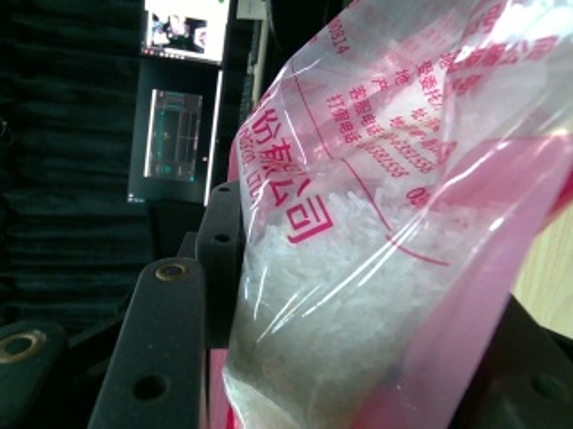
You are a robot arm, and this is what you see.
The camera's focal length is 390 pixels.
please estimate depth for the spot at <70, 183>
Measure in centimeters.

~198.3 cm

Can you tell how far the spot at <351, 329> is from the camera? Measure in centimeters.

~6.8 cm

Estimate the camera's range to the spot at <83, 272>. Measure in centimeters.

~206.5 cm

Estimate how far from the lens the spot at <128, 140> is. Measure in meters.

~1.963 m

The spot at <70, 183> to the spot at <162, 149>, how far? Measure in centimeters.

~66.5 cm

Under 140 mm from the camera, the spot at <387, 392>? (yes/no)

yes

